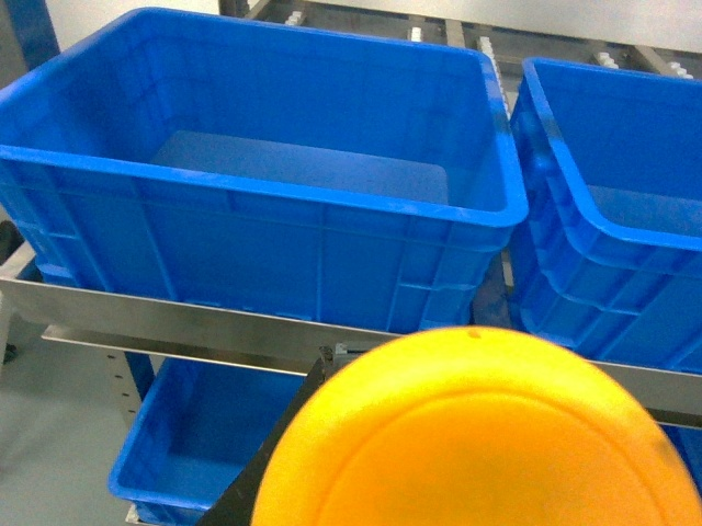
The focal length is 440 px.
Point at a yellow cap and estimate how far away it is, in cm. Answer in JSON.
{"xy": [466, 426], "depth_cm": 7.0}
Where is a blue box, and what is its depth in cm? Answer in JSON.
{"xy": [217, 161], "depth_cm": 57.6}
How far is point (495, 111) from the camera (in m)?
0.411
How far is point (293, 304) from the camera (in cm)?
38.8
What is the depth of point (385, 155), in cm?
60.6
